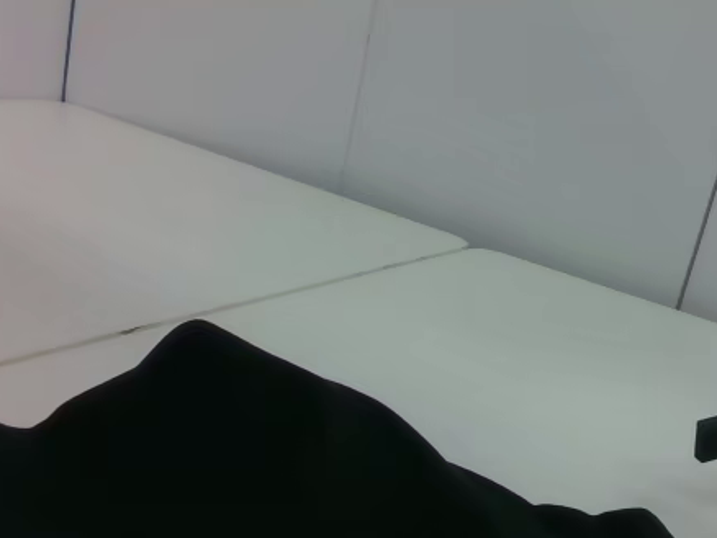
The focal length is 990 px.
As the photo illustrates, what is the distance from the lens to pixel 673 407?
1.995ft

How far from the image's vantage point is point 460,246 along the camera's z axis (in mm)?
889

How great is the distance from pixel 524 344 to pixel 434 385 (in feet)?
0.40

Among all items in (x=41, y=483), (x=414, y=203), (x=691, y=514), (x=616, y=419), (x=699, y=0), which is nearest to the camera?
(x=41, y=483)

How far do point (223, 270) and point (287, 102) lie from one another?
34.4cm

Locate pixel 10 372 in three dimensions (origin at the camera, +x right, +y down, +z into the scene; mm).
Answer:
(-166, 50, 490)

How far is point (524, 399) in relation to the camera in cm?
57.6

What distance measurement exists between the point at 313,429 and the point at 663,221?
524 mm

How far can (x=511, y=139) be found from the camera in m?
0.88

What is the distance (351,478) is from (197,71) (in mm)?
742

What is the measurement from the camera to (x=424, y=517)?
1.244 ft

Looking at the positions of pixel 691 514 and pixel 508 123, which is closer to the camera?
pixel 691 514

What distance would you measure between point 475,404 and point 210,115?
0.59 metres

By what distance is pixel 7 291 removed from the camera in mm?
585

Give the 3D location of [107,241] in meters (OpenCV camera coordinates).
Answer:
(-0.175, -0.019, 0.709)

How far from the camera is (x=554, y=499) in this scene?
0.46 meters

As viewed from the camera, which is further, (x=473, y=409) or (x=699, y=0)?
(x=699, y=0)

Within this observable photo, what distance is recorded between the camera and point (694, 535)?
0.45 metres

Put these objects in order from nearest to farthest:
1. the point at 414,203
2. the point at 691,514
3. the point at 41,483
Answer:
the point at 41,483
the point at 691,514
the point at 414,203

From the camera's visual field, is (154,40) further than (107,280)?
Yes

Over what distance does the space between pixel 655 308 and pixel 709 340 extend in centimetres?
7.2

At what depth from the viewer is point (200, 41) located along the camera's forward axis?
1.04 m

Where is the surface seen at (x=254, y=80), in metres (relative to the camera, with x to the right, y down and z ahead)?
(-0.103, -0.188, 1.014)
